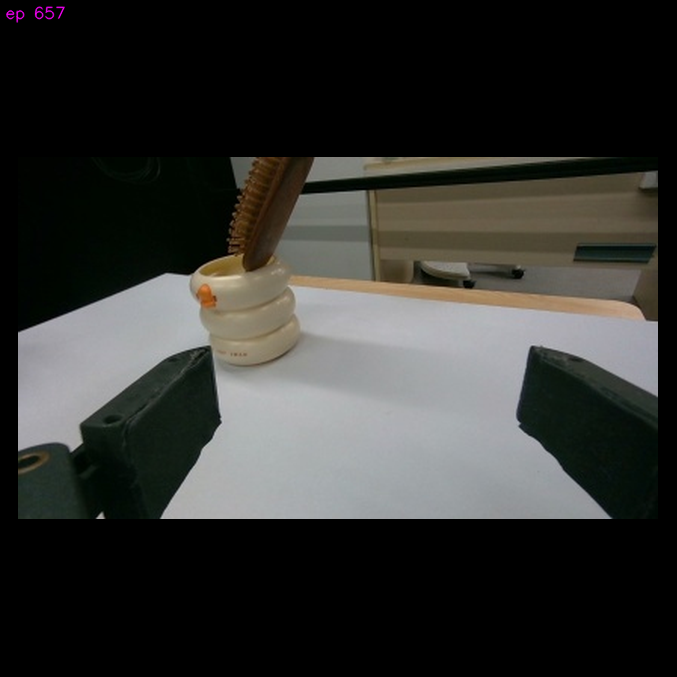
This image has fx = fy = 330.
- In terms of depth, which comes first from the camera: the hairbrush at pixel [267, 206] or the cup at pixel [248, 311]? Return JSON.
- {"estimate": "hairbrush"}
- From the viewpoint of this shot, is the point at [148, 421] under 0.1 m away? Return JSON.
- {"estimate": true}
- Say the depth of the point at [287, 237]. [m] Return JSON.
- {"estimate_m": 1.683}
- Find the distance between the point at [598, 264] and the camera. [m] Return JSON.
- {"estimate_m": 1.175}
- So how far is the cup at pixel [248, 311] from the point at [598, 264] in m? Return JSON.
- {"estimate_m": 1.364}
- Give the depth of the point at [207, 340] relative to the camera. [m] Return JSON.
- {"estimate_m": 0.414}
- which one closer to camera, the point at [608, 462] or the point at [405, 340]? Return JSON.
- {"estimate": "point at [608, 462]"}
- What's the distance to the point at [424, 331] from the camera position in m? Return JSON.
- {"estimate_m": 0.373}
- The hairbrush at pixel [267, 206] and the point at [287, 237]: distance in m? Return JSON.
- {"estimate_m": 1.486}
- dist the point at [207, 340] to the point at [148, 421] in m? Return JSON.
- {"estimate_m": 0.372}
